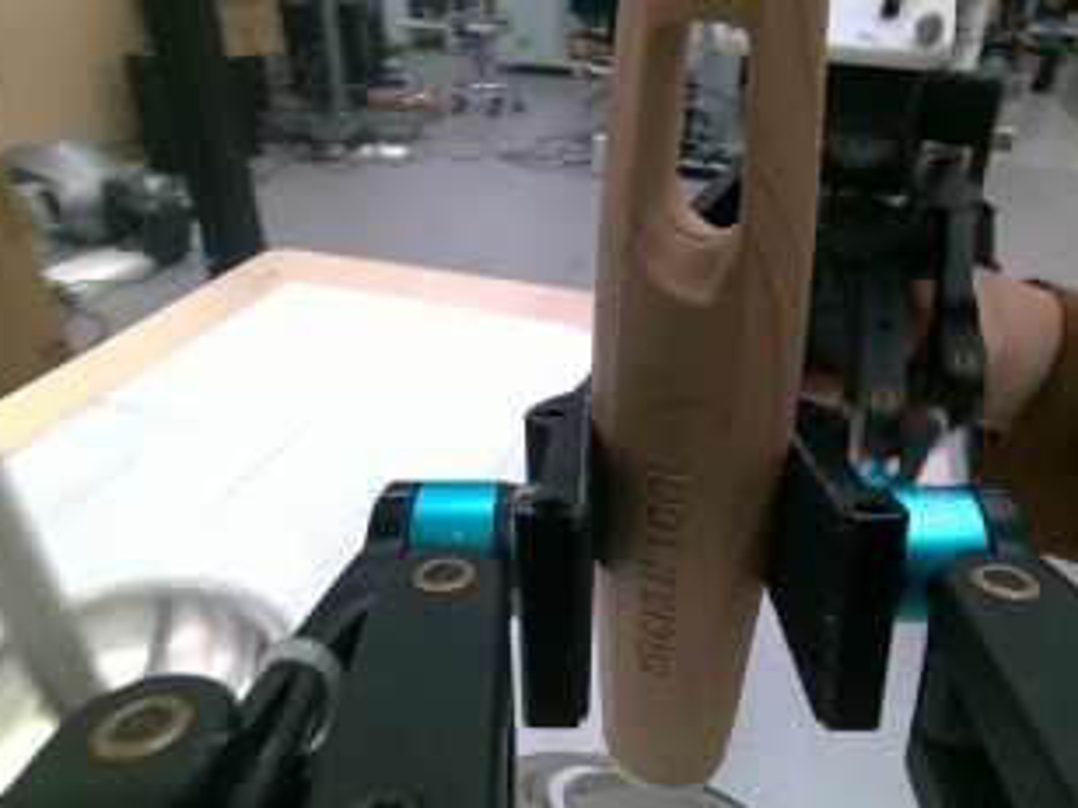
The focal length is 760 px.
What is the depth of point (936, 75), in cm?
17.0
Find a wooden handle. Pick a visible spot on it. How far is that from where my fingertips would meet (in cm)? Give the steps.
Where the fingertips would meet: at (670, 469), depth ≈ 11.4 cm
Wooden handle: at (701, 288), depth ≈ 8.3 cm
Forward = object depth - fingertip depth = 8.3 - 11.4 = -3.1 cm
Right of the fingertips ≈ 0.1 cm
Down from the fingertips ≈ -2.2 cm
Distance = √(forward² + right² + down²) = √((-3.1)² + 0.1² + (-2.2)²) = 3.8 cm
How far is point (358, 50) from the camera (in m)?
3.466
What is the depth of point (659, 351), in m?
0.085
